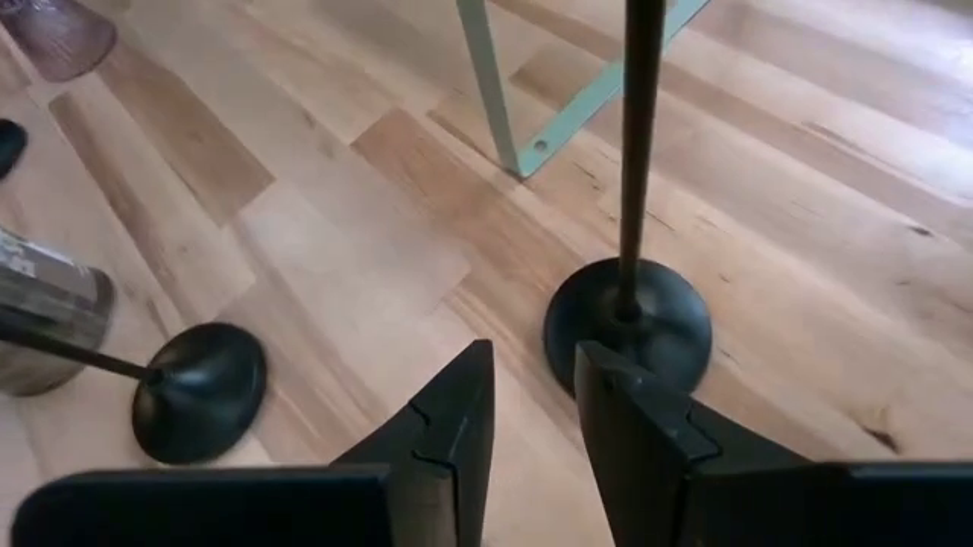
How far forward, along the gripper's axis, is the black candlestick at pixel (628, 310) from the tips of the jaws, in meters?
approximately 0.074 m
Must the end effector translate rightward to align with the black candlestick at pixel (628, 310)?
yes
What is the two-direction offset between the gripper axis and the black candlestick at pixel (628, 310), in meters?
0.039 m right / 0.023 m down
